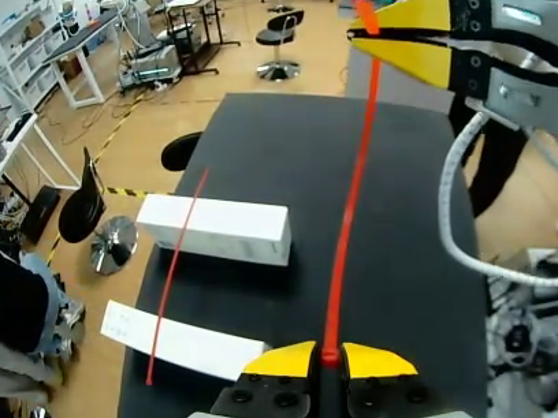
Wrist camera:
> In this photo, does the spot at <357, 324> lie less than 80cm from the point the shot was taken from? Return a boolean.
True
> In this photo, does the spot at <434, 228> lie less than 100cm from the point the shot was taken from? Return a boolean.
True
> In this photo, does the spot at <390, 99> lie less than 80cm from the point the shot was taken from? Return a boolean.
False
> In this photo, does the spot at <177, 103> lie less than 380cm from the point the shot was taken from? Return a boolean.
True
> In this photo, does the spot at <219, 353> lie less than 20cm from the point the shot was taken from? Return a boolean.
False
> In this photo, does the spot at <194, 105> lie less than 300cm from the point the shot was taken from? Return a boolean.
True
